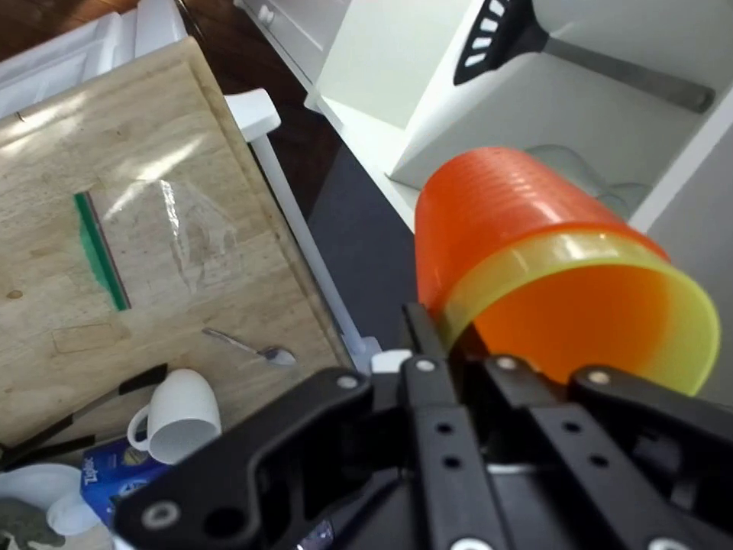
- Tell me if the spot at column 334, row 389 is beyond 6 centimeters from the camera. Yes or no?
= Yes
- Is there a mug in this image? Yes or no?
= Yes
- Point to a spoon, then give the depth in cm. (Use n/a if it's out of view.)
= column 274, row 354, 82.6 centimeters
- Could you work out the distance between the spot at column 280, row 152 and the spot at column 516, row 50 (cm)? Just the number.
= 129.6
